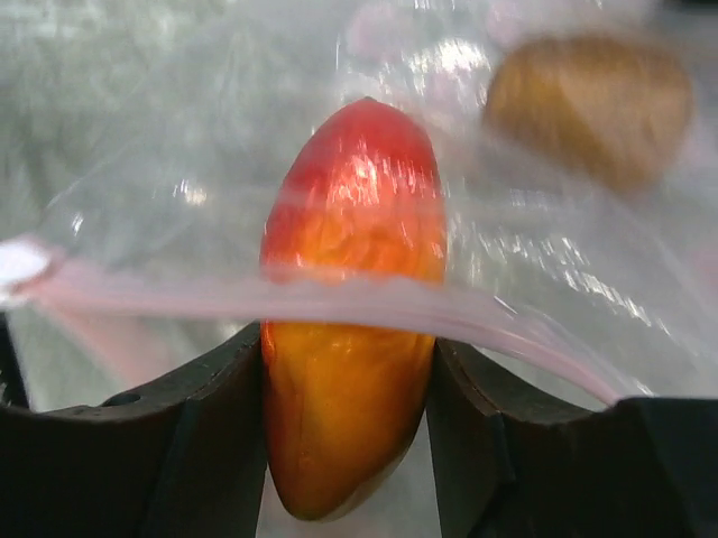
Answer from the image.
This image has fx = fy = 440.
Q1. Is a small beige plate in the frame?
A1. nope

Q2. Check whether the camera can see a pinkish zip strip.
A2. yep

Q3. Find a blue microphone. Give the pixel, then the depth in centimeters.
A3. There isn't a blue microphone in this view.

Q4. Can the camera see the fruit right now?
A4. yep

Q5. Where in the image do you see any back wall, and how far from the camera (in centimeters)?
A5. The camera can't see the back wall from here.

